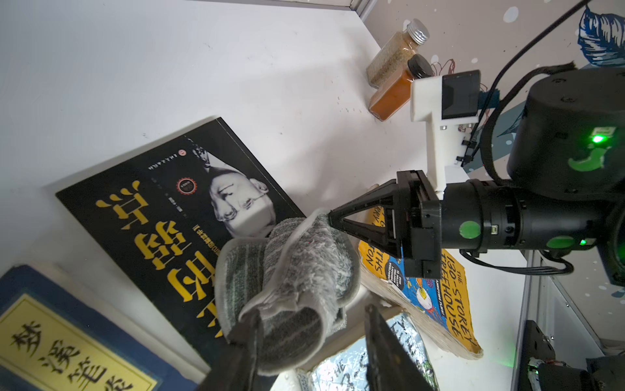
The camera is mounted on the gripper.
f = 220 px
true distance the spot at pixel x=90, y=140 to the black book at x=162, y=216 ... 9 centimeters
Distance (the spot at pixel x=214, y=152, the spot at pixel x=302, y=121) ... 14 centimeters
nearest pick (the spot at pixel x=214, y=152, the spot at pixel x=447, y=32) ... The spot at pixel x=214, y=152
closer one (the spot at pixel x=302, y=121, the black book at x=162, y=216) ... The black book at x=162, y=216
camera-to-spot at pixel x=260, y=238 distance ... 21 centimeters
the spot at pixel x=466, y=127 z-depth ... 19 centimeters
